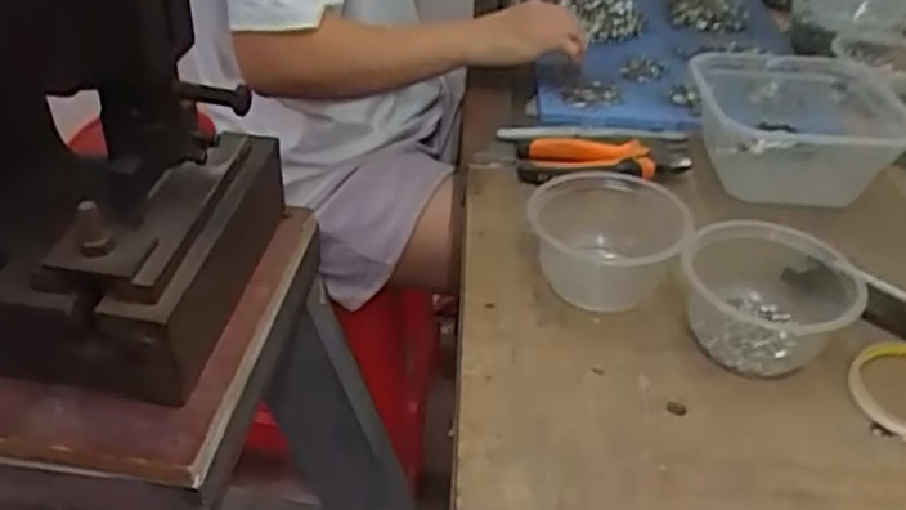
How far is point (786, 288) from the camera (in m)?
0.553
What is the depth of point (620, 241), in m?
0.597
